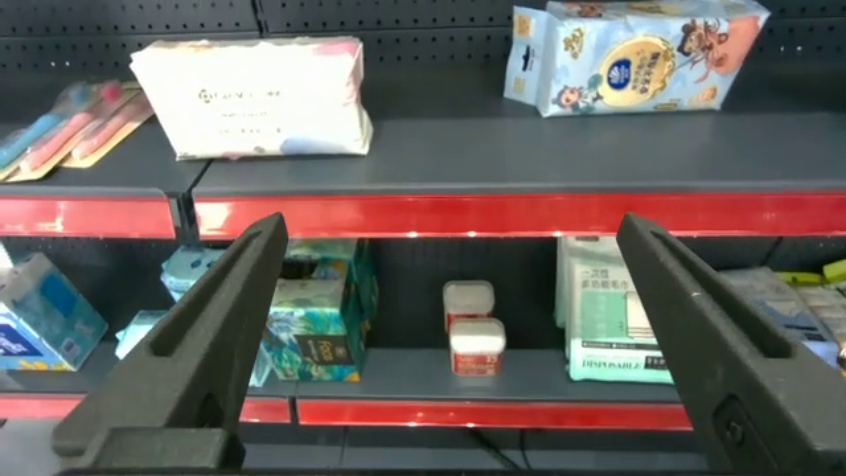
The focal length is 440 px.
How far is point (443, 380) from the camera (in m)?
0.708
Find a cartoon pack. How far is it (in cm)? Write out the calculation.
Pixel: (627, 57)
Opposite edges: (509, 59), (745, 56)
Apparent size = sqrt((745 - 509)^2 + (59 - 56)^2) = 236 px
Real size ≈ 23.6 cm
Distance = focal length * real size / apparent size = 440 * 23.6 / 236 = 44.0 cm
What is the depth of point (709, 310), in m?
0.089
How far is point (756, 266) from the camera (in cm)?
86.4
